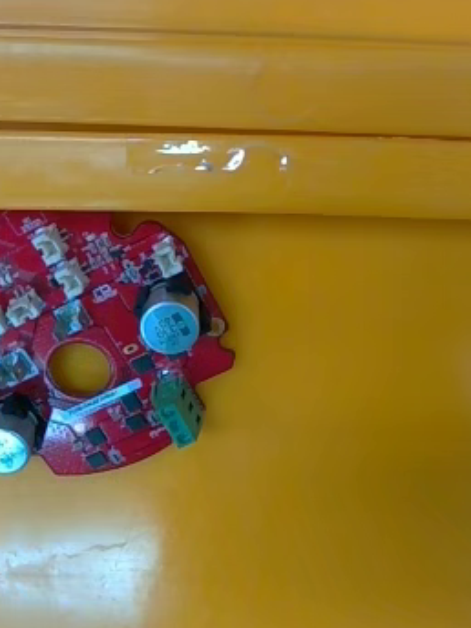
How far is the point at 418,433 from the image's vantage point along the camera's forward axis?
229 millimetres

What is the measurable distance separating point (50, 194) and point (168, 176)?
24mm

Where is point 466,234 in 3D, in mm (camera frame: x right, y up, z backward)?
(67, 23, -209)

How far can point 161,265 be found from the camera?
19.8cm

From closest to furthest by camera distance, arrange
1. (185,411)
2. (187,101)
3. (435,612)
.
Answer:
(187,101) < (185,411) < (435,612)

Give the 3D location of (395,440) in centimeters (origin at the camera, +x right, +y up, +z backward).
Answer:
(5.2, -4.1, -23.0)

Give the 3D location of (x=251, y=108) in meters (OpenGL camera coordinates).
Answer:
(0.003, 0.038, -0.137)

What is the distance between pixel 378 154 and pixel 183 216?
81 mm

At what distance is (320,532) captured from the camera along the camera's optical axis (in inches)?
9.50

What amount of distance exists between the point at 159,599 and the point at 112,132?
0.579 feet

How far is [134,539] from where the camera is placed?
24.4 cm

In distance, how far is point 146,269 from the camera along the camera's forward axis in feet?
0.662

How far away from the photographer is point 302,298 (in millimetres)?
216

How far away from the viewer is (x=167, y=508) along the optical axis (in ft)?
0.786

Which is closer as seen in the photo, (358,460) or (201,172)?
(201,172)

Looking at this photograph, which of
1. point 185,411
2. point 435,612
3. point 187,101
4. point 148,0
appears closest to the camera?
point 187,101

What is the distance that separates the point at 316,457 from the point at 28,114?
0.468 feet

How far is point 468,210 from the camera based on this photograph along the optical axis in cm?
14.2

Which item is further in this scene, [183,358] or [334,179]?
[183,358]

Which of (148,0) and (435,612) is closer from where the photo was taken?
(148,0)

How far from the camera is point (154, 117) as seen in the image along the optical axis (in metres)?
0.138

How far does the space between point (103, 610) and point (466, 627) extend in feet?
0.432

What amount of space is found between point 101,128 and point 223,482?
0.440ft
